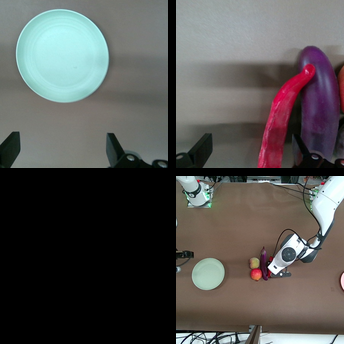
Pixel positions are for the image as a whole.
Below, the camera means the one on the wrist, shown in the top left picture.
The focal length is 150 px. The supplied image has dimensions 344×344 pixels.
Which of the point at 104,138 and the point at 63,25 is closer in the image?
the point at 63,25

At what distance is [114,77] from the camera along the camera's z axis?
1.277ft

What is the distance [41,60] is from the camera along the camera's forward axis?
1.219ft

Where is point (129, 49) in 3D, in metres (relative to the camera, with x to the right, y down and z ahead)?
(0.111, -0.083, 0.364)

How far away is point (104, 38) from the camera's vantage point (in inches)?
14.03

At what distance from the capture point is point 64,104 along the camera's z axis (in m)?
0.420

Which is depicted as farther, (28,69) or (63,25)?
(28,69)

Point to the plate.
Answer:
[62,55]

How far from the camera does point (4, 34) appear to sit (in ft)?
1.176

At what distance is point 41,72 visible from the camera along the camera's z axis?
0.382 metres

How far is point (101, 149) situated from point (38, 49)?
14.04 inches

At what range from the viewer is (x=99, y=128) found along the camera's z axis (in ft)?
1.455

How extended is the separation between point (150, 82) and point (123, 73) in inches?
3.00

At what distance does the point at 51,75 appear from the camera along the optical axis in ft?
1.264

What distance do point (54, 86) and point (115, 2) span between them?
252mm

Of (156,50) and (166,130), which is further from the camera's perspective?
(166,130)

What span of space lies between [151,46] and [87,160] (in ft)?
1.295

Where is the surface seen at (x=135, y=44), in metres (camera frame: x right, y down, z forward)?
(0.124, -0.095, 0.360)
